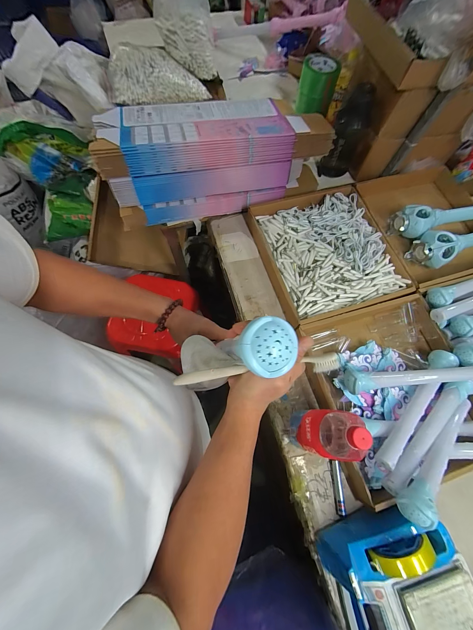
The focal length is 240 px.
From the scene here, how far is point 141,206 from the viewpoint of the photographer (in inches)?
26.25

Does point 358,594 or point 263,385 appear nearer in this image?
point 263,385

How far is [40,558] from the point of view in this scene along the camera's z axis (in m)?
0.13

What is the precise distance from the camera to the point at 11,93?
1110 mm

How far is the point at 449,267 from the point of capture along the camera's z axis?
72.2 cm

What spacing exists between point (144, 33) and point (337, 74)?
3.297 feet

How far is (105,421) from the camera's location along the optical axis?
0.720 ft

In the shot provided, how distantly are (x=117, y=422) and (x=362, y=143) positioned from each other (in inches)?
37.43

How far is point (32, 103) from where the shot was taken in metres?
1.11

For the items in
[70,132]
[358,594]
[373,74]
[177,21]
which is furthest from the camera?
[70,132]

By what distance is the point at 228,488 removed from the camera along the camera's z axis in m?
0.25

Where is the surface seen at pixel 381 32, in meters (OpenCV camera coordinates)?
(0.354, -0.689, 0.592)

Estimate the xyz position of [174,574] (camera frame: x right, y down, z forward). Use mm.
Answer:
(-56, 235, 219)

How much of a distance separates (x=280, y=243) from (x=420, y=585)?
742 mm

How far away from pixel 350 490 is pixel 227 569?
0.39 metres

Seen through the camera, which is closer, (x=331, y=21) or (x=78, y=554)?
(x=78, y=554)

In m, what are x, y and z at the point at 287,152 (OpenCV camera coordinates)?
(0.133, -0.426, 0.635)

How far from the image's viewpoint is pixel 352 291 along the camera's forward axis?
25.67 inches

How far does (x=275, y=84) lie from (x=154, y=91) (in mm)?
528

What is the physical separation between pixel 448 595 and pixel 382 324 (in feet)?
1.63

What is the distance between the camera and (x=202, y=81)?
3.050 ft

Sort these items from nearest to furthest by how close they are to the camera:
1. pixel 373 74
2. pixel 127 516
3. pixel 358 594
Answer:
1. pixel 127 516
2. pixel 358 594
3. pixel 373 74
